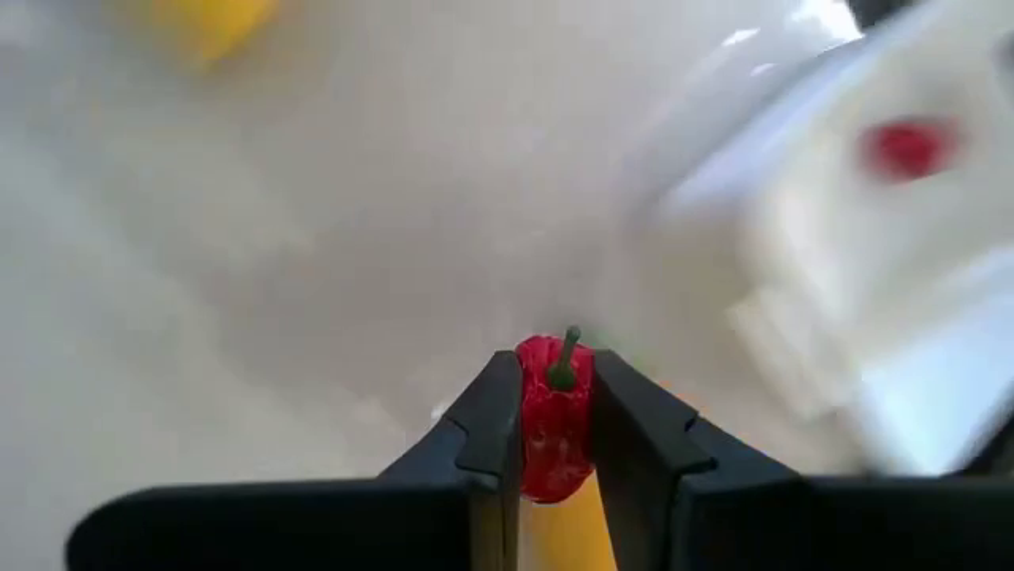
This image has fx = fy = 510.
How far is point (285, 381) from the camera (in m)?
0.20
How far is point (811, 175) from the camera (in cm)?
26.0
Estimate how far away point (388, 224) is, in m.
0.21
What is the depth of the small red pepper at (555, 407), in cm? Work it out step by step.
Real size: about 3.2 cm
Endpoints: (553, 337), (560, 501)
Apparent size = sqrt((560 - 553)^2 + (501 - 337)^2) = 164 px
Distance = focal length * real size / apparent size = 510 * 3.2 / 164 = 10.0 cm
